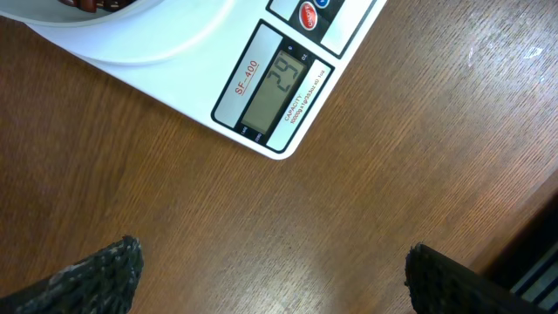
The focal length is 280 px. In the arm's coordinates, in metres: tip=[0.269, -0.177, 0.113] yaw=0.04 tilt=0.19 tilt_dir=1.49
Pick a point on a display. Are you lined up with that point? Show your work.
Display: at (288, 70)
Where the gripper would land: (274, 159)
Gap right in the image ~ 0.009 m
Gap up in the image ~ 0.064 m
Image right, in the arm's axes = (cos(yaw), sin(yaw)) = (cos(0.04), sin(0.04)) = (0.999, 0.040)
Image up, in the arm's axes = (-sin(yaw), cos(yaw)) = (-0.040, 0.999)
Move = gap right * image right + gap up * image up = 0.009 * (0.999, 0.040) + 0.064 * (-0.040, 0.999) = (0.006, 0.064) m
Target = tip + move = (0.269, -0.177) + (0.006, 0.064) = (0.275, -0.113) m
Distance to move = sqrt(0.006**2 + 0.064**2) = 0.064 m
Lined up (within 0.02 m)? 0.064 >= 0.02, so no
